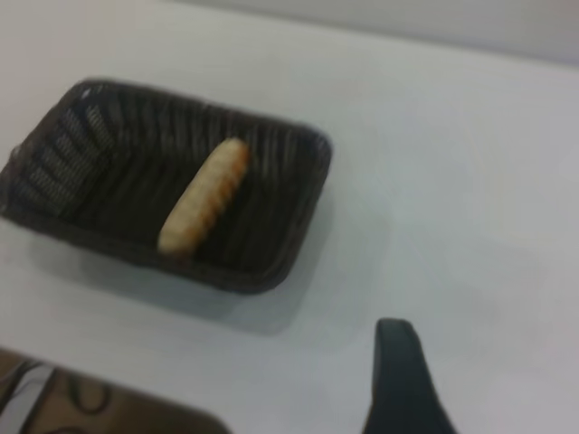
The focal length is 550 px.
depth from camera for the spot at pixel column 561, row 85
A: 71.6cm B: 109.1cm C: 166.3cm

A: 71.6cm

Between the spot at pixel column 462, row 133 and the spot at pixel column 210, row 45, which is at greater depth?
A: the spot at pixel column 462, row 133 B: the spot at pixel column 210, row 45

B: the spot at pixel column 210, row 45

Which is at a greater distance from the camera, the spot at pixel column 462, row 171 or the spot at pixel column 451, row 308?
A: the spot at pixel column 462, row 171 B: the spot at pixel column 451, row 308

A: the spot at pixel column 462, row 171

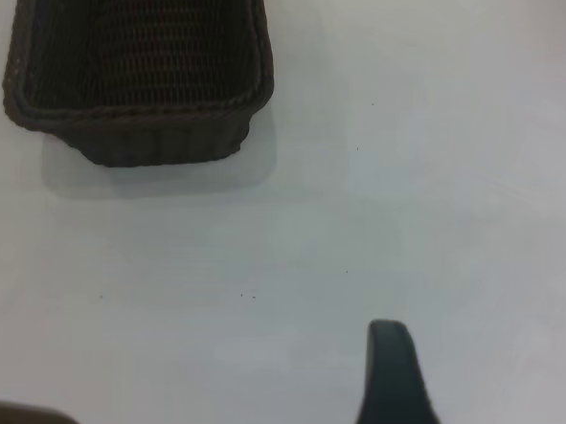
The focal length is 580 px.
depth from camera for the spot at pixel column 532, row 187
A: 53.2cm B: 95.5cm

A: 53.2cm

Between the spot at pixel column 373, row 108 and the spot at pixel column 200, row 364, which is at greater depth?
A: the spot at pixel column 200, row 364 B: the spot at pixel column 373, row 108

B: the spot at pixel column 373, row 108

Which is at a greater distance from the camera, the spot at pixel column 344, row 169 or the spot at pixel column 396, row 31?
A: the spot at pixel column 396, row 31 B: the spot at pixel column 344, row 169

A: the spot at pixel column 396, row 31

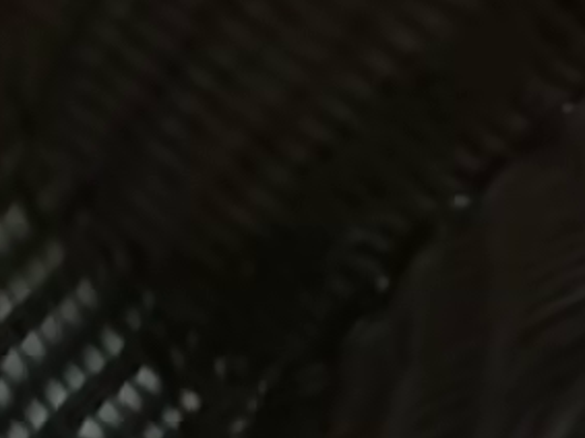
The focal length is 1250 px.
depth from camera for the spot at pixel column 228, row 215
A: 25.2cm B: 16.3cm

A: 25.2cm

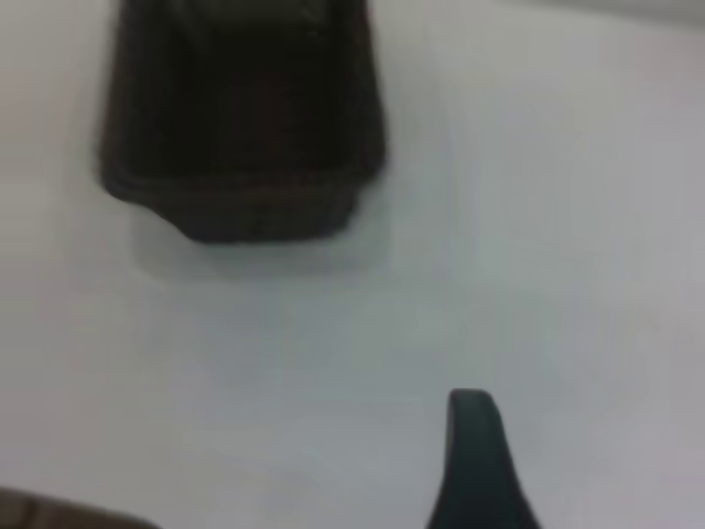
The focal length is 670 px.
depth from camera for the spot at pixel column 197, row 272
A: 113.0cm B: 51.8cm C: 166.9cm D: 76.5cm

B: 51.8cm

